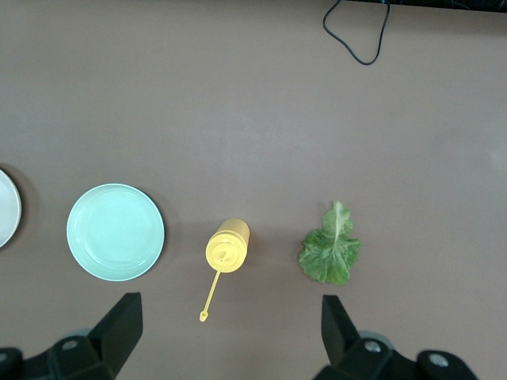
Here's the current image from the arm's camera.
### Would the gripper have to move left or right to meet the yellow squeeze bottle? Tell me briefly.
Going by the photo, left.

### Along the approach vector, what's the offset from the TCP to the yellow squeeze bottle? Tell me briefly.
Something like 29.3 cm.

